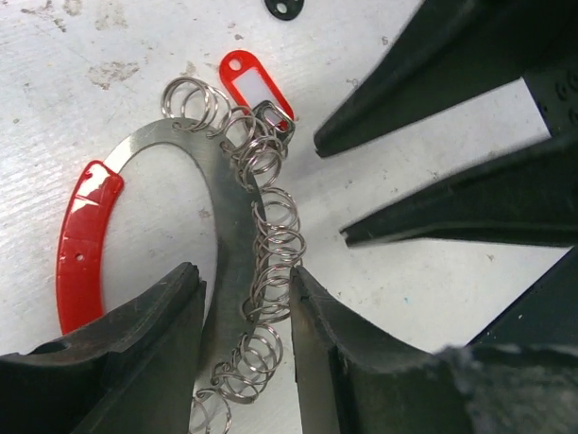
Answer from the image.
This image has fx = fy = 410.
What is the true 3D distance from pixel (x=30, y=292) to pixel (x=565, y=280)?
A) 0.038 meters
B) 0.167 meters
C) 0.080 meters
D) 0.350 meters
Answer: D) 0.350 meters
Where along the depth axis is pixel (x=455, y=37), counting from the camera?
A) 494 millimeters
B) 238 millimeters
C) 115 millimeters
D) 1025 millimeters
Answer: C) 115 millimeters
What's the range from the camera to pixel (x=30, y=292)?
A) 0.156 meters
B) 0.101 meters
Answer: A) 0.156 meters
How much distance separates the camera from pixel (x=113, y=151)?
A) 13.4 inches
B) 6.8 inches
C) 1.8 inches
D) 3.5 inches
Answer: B) 6.8 inches
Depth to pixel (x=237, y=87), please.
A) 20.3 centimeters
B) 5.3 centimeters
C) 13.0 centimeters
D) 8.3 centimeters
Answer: A) 20.3 centimeters
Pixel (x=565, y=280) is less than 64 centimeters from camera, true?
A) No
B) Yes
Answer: B) Yes
